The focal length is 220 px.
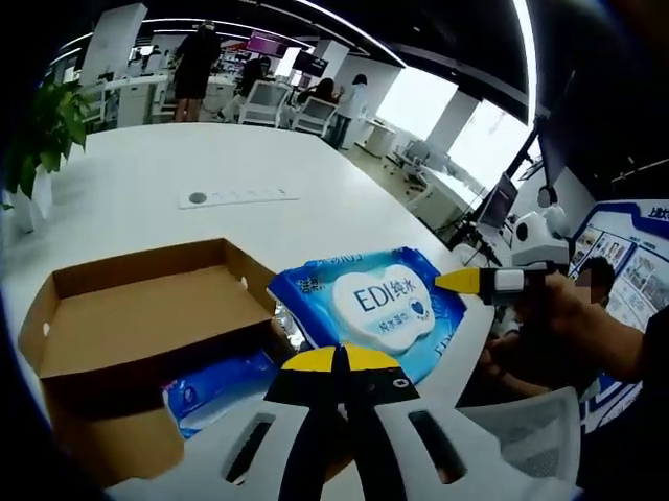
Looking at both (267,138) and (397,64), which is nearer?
(267,138)

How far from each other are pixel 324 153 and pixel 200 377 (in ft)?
3.052

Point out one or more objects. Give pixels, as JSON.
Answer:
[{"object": "open brown cardboard shoe box", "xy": [136, 334]}]

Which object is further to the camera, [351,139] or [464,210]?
[351,139]

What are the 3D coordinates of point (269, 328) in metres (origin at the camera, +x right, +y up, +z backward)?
(-0.070, -0.075, -0.193)

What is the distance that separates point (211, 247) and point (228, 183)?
0.264 m

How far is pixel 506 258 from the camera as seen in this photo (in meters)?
0.682

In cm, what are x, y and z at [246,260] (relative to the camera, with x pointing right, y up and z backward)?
(-11.0, -1.3, -23.7)

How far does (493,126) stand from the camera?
3379mm

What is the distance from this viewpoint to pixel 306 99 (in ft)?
7.748

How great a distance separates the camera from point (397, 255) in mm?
218

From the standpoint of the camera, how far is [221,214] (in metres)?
0.383

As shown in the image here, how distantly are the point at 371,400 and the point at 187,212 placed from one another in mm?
436

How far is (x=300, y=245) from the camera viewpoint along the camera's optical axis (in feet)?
1.380

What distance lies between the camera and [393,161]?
15.725ft

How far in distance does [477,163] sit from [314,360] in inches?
202.38

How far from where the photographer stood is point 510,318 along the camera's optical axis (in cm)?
92.4

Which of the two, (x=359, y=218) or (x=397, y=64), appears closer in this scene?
(x=359, y=218)
